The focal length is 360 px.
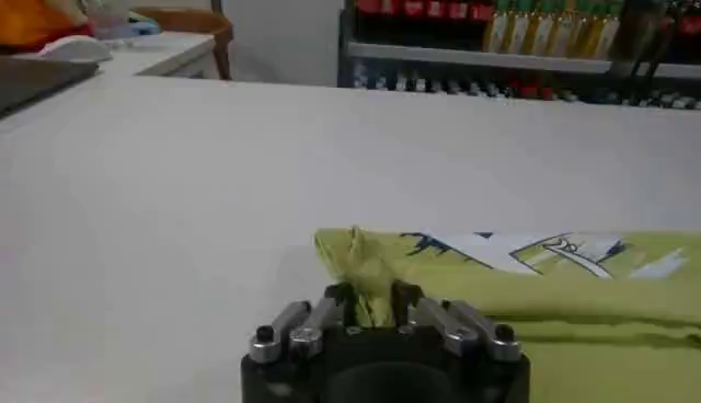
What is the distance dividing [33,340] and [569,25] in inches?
58.06

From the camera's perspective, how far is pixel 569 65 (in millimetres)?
1208

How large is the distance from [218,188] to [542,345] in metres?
0.28

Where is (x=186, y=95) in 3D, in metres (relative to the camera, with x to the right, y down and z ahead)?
(-0.242, -0.162, 0.528)

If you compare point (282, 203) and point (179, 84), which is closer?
point (282, 203)

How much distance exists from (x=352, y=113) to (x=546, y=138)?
0.839 feet

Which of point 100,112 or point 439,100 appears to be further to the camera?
point 439,100

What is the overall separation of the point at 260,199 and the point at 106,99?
0.36 metres

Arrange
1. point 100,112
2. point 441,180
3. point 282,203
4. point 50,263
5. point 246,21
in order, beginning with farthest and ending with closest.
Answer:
point 246,21 → point 100,112 → point 441,180 → point 282,203 → point 50,263

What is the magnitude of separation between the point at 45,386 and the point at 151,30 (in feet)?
3.14

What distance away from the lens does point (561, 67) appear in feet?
3.99

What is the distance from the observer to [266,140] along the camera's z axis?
0.42m

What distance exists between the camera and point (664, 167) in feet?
1.35

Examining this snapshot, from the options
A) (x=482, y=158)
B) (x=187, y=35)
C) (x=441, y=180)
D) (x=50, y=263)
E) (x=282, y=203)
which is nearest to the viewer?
(x=50, y=263)

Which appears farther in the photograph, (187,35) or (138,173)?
(187,35)

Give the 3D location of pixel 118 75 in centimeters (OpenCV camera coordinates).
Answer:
(-38.9, -21.9, 60.0)

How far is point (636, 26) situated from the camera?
1118 millimetres

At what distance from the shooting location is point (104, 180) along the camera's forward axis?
0.33 meters

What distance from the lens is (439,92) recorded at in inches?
52.31

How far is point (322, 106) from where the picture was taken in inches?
20.35

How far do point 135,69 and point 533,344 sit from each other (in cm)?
72.4

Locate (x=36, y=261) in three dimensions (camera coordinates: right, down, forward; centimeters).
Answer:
(-21.3, 3.7, 24.3)

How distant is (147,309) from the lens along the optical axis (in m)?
0.22
